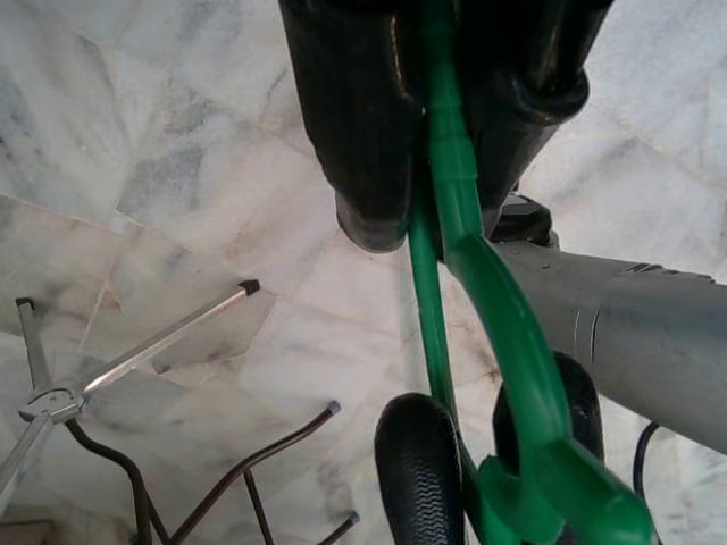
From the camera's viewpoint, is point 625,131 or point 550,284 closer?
point 550,284

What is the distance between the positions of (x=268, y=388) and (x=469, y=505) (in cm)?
96.9

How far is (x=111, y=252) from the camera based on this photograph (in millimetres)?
841

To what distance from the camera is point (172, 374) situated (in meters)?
0.969

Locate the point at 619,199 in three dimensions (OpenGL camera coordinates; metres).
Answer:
(0.473, 0.149, -0.823)

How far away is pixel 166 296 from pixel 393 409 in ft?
2.915

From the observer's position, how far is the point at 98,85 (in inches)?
27.85

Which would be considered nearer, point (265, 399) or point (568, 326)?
point (568, 326)

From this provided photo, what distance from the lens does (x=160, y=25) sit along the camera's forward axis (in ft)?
2.206

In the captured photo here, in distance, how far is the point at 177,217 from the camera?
0.811m

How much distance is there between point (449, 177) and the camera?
2.43 inches

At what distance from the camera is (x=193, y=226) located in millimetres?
819

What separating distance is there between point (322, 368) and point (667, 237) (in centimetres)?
74.0

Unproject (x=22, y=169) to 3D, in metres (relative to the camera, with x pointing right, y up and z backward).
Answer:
(-0.582, 0.190, -0.767)

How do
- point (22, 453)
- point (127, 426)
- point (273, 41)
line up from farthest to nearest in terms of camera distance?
point (127, 426), point (273, 41), point (22, 453)

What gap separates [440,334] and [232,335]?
34.93 inches

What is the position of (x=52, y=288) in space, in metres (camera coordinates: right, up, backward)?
(-0.602, -0.016, -0.874)

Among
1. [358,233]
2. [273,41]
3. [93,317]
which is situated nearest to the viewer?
[358,233]

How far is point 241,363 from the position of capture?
964 mm

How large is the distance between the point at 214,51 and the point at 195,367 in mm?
616

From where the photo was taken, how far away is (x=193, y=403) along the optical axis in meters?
1.010

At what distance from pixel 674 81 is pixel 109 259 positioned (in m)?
1.032

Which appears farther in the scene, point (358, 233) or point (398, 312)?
point (398, 312)
